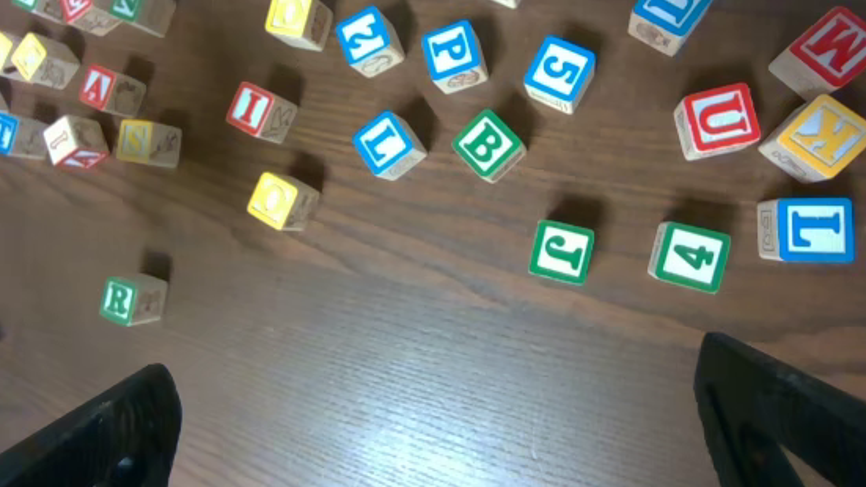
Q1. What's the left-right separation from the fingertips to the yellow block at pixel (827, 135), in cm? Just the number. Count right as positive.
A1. +19.3

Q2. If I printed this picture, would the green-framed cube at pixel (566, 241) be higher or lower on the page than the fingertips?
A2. higher

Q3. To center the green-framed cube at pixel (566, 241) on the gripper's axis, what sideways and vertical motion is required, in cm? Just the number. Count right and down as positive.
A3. [+7.8, +6.0]

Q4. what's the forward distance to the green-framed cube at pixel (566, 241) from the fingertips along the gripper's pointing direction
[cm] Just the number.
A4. 17.0

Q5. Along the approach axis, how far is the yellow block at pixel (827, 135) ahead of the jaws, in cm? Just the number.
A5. 16.2

